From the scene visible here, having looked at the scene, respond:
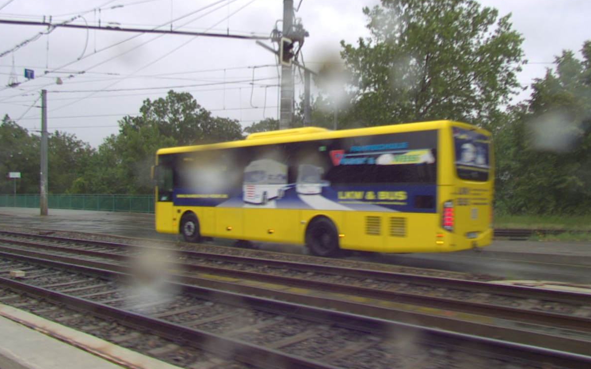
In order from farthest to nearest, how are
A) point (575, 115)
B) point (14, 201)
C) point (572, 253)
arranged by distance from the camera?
point (14, 201) → point (575, 115) → point (572, 253)

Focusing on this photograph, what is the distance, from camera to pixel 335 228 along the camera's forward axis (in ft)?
38.5

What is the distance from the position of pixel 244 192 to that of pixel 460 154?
6.23 metres

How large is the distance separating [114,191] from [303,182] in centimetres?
4729

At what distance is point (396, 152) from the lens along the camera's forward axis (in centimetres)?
1058

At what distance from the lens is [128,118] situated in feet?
208

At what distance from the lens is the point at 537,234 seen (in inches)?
354

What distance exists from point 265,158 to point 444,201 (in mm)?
5240

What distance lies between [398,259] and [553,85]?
24.3 m

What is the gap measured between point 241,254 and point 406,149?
15.7 ft

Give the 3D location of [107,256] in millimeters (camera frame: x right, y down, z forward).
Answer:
(-4523, 1694, 11856)

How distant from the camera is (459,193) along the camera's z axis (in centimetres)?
978

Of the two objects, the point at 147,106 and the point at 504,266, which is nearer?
the point at 504,266

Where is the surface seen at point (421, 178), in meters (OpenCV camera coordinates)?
(2.64, -0.11, 10.40)

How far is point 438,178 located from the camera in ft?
33.0

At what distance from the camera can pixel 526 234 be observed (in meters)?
10.2

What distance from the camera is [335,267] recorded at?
1027 centimetres

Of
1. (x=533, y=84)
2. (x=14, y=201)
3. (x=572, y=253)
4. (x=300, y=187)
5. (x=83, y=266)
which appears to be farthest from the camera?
(x=14, y=201)

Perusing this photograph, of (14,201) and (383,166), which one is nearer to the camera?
(383,166)

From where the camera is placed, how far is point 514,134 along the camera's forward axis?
9585mm

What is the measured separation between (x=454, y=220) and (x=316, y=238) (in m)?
3.52

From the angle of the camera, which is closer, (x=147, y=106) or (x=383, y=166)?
(x=383, y=166)

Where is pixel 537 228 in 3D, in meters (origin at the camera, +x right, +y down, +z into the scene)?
(5.27, 0.94, 10.81)
